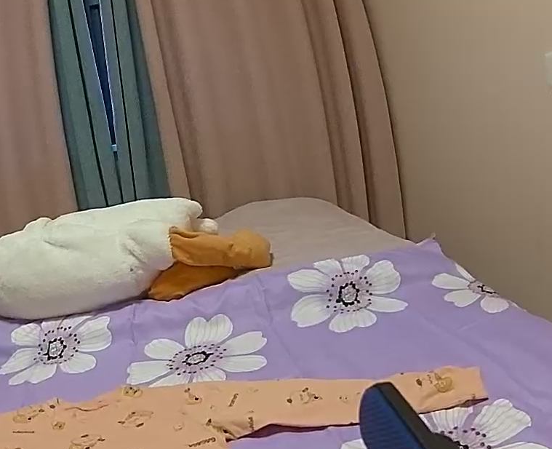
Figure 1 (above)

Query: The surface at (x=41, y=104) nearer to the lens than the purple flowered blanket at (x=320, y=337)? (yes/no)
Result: no
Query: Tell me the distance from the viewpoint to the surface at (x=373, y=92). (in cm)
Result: 173.0
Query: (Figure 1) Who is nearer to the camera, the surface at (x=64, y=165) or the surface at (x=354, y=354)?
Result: surface at (x=354, y=354)
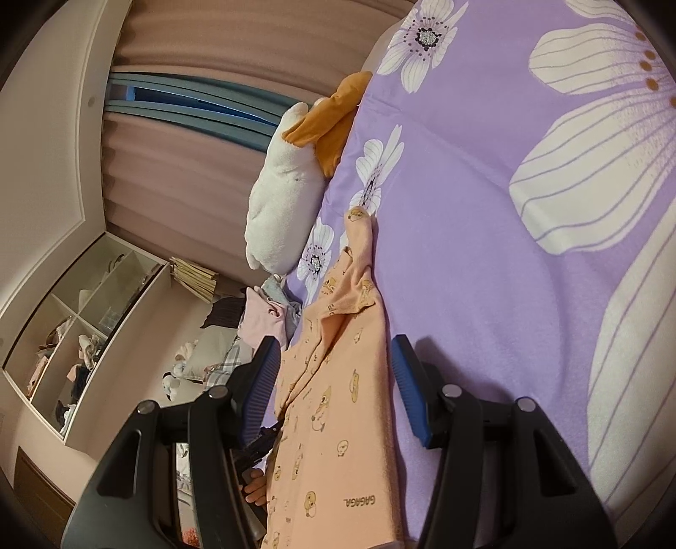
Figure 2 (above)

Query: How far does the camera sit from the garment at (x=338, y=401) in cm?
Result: 18.9
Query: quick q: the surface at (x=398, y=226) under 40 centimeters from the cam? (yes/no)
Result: yes
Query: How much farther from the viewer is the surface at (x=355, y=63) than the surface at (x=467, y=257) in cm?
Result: 82.1
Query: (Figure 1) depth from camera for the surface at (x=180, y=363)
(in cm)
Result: 71.4
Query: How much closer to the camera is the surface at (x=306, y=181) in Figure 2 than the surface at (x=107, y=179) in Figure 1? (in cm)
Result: 96.7
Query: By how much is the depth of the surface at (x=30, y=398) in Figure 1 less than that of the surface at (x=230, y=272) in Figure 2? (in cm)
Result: 129.0
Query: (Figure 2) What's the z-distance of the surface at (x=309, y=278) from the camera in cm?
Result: 72.9
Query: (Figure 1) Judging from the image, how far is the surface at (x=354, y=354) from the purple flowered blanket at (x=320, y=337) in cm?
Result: 9.1
